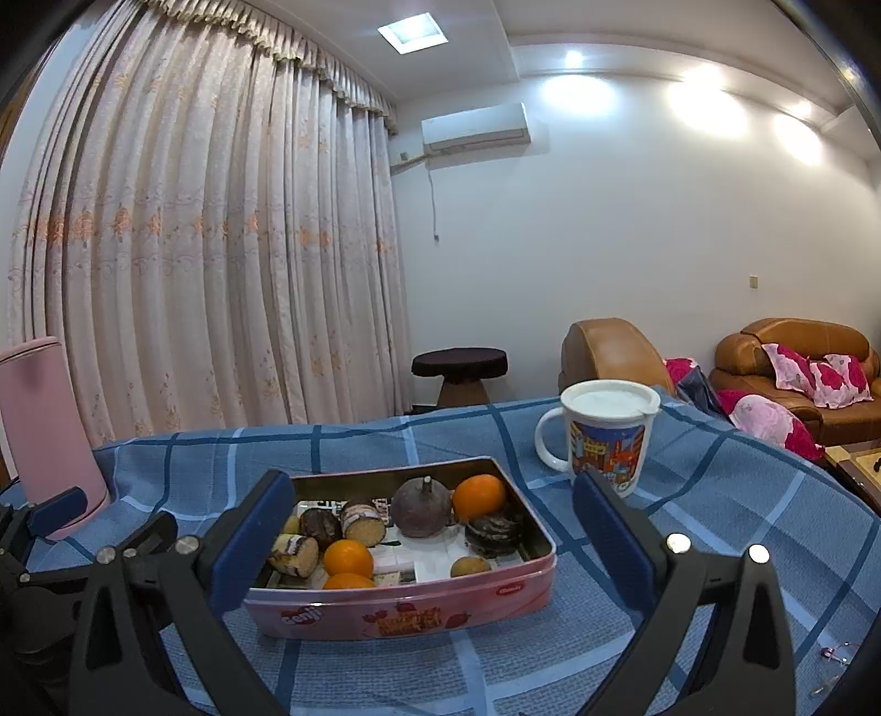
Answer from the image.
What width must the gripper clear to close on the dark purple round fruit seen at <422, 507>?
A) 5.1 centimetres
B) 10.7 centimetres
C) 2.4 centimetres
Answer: A) 5.1 centimetres
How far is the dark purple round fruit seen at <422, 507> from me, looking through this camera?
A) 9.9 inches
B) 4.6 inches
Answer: A) 9.9 inches
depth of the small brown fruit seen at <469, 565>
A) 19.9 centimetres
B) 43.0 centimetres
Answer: A) 19.9 centimetres
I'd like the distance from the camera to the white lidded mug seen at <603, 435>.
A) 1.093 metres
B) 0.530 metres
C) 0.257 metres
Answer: C) 0.257 metres
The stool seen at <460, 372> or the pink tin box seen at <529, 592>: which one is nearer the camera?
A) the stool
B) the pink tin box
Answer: B) the pink tin box
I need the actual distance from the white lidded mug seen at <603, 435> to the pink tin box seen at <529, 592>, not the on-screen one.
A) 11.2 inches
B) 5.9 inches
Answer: B) 5.9 inches
